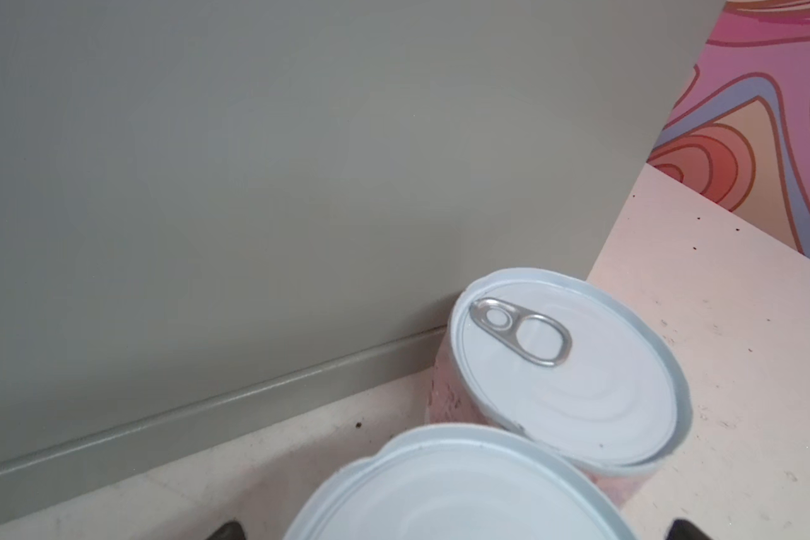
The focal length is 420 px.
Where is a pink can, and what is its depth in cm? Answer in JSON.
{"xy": [553, 368], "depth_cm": 12.3}
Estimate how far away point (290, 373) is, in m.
0.147
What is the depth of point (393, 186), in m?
0.122
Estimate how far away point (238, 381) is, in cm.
13.4
